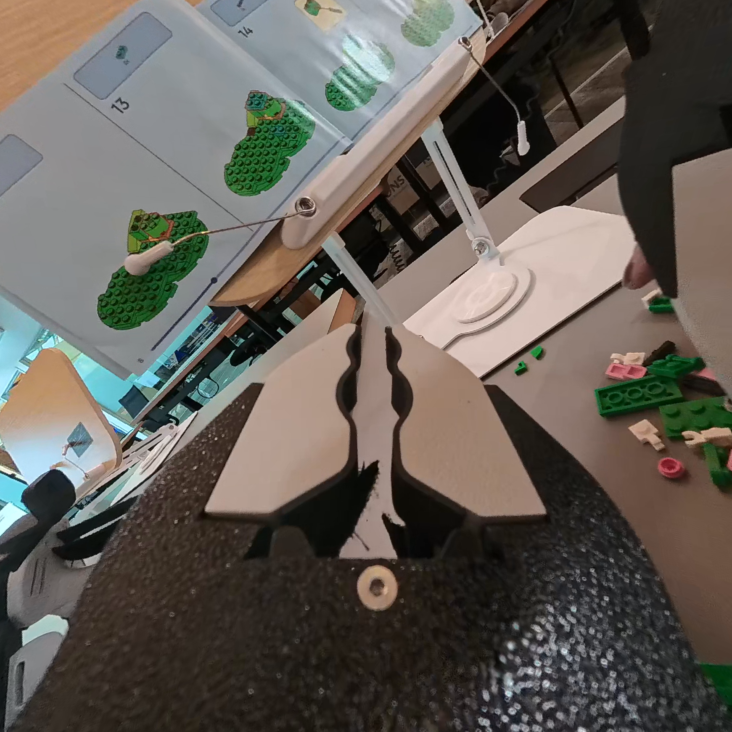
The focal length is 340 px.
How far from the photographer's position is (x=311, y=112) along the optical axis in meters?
0.198

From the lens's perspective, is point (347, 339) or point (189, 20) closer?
point (347, 339)

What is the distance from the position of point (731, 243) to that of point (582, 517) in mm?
92

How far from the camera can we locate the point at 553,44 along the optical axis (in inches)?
43.98

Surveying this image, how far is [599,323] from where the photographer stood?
205 millimetres

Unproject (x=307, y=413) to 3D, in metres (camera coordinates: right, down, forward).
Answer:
(-0.015, 0.011, 0.086)

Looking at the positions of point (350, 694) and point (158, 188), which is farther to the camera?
point (158, 188)

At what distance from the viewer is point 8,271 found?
0.526ft

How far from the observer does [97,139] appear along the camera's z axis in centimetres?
17.0

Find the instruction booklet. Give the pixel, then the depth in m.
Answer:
[153,159], 0.175 m

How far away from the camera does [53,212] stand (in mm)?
165

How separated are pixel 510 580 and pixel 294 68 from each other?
280mm

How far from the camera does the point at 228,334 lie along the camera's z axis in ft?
6.477

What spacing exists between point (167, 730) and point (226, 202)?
0.200 meters

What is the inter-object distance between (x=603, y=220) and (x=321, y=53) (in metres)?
0.242

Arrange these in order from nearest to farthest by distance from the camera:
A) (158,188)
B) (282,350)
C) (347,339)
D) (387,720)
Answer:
(387,720)
(347,339)
(158,188)
(282,350)

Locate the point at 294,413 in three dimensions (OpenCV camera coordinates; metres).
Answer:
(-0.018, 0.011, 0.086)

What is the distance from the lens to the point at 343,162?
0.619 ft
